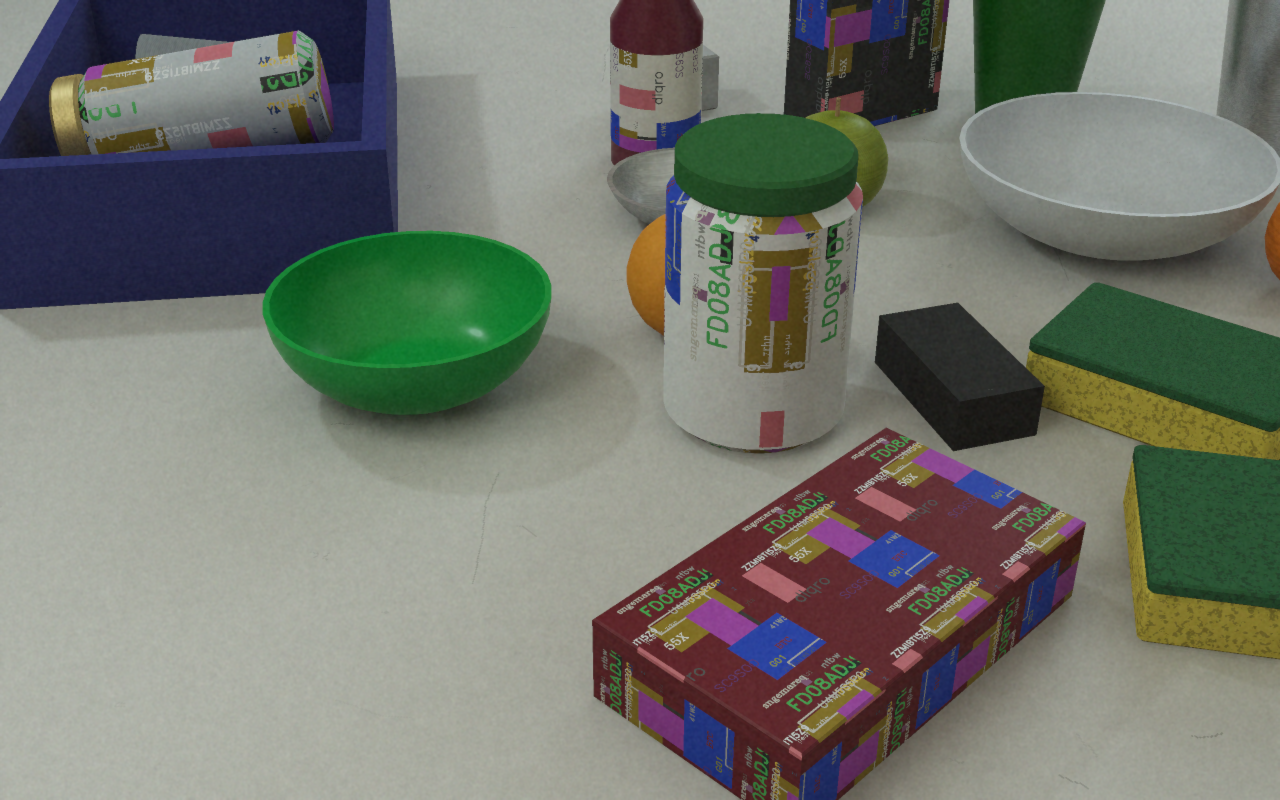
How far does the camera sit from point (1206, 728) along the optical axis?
0.52 metres

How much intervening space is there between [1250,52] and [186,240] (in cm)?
60.5

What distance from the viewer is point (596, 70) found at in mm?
1053

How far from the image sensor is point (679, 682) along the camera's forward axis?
1.607 feet

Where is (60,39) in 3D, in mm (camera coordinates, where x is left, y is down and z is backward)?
(337, -209, -888)

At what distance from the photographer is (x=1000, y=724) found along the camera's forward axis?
0.52m

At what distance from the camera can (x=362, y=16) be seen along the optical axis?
100.1 cm

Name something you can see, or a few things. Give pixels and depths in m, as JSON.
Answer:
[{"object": "box", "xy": [835, 619], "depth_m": 0.512}, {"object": "sponge", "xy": [1161, 374], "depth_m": 0.653}]

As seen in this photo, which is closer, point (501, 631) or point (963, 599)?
point (963, 599)

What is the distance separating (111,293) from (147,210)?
51mm

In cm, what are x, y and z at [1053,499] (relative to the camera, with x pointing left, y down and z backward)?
(-17.1, 4.1, -63.1)

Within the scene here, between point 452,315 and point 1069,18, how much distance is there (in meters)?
0.43

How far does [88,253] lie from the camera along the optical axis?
0.76 metres

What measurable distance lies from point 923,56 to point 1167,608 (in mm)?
509

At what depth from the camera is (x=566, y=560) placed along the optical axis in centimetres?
59.6

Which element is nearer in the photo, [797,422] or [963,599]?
[963,599]

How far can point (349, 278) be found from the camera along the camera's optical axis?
732mm
